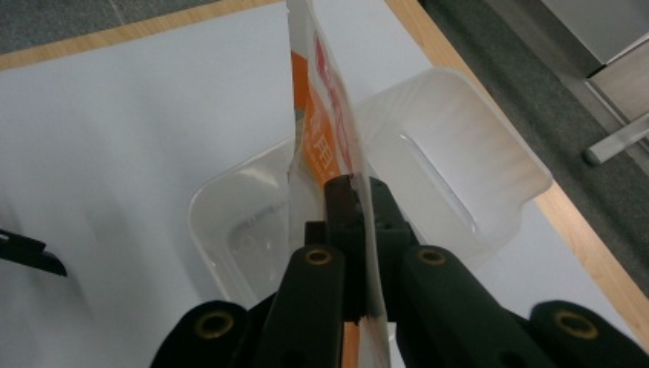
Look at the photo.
<question>What distance is the point at 614,292 from the camera at, in inches?</question>
<answer>Approx. 13.5 inches.</answer>
<question>How far do you reckon the point at 20,347 is from the point at 599,293, in inches?</question>
<answer>Approx. 19.0 inches.</answer>
<question>So how far is the point at 593,98 from the point at 435,272, in inches?</question>
<answer>Approx. 68.3 inches.</answer>
